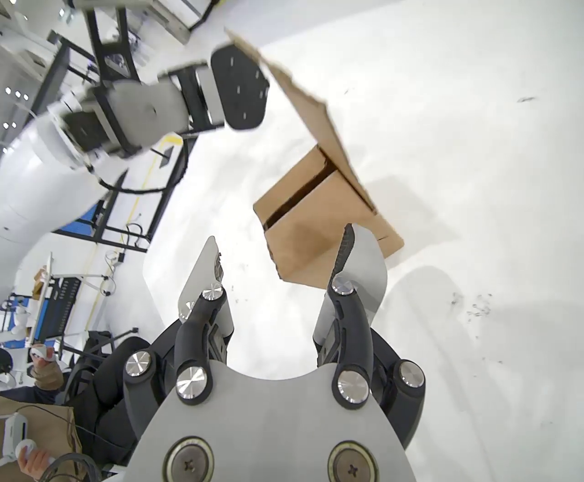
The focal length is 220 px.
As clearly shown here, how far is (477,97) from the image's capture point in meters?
0.171

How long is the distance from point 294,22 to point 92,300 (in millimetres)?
3641

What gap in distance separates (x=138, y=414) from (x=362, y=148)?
26.9 centimetres

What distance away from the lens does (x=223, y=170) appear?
0.436m

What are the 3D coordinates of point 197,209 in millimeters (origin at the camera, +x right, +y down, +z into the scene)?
(-166, -55, 466)

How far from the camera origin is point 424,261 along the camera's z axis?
172 millimetres

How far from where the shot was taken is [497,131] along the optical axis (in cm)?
15.6

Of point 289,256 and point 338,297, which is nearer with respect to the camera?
point 338,297

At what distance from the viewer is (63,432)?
2.610ft

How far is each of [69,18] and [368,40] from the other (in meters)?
5.400

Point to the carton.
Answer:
[309,218]

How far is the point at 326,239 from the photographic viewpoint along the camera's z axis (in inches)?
5.65

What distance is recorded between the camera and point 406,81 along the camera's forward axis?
0.220 metres

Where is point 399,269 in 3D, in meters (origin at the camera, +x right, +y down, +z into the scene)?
(0.108, 0.030, 0.184)

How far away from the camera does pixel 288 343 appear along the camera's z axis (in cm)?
24.1

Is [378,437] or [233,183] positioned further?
[233,183]

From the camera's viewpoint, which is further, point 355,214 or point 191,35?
point 191,35

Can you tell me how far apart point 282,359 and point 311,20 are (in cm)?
211.6
